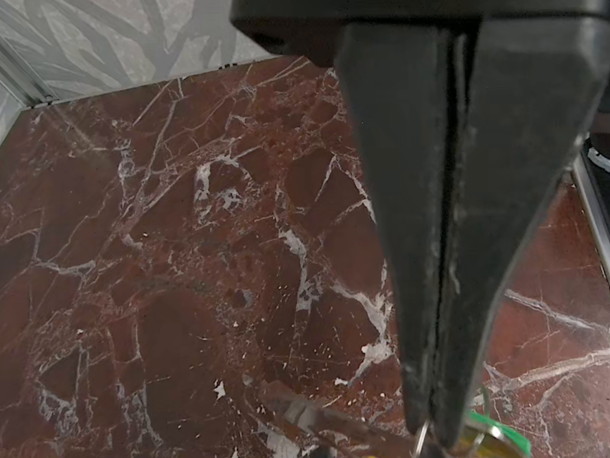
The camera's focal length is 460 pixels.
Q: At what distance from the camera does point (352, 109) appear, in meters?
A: 0.09 meters.
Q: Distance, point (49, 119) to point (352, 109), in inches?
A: 29 inches.
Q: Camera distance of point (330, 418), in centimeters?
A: 35 centimeters.
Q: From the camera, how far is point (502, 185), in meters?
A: 0.07 meters.
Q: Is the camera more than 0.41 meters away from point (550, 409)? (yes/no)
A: No.
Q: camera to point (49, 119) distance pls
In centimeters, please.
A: 71 centimeters.
